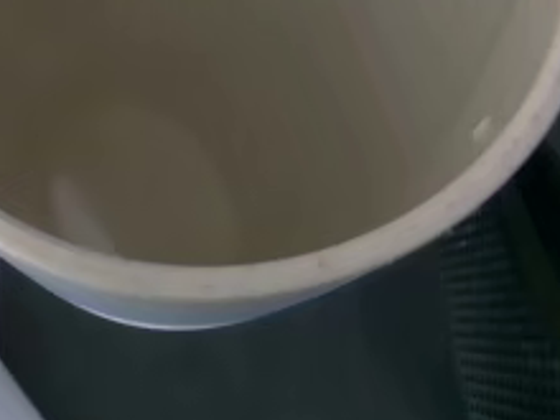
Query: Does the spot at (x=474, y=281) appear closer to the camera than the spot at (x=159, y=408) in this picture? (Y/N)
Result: Y.
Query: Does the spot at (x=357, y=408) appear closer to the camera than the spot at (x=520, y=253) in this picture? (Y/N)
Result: N.
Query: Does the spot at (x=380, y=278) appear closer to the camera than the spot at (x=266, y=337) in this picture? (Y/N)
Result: Y.
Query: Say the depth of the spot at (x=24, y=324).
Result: Approx. 590 mm.
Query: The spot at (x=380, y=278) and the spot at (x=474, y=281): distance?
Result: Approx. 200 mm.
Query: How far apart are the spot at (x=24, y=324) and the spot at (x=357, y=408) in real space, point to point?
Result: Approx. 323 mm.
